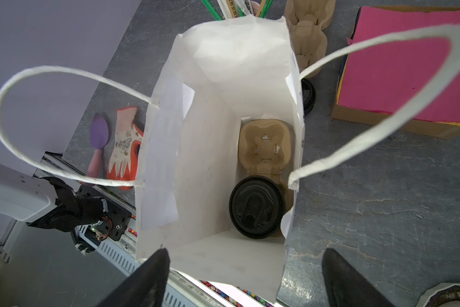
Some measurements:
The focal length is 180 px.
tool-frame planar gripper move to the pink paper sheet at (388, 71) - 26.6 centimeters to the right and 7.1 centimeters up.
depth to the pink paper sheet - 33.7 centimeters.
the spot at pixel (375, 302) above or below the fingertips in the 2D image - Below.
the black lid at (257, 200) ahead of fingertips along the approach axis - 15.9 centimeters.
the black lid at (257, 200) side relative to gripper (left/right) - Right.
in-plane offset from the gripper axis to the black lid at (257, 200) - 1.9 centimeters to the right and 9.1 centimeters down.
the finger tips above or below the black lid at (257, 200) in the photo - Below.
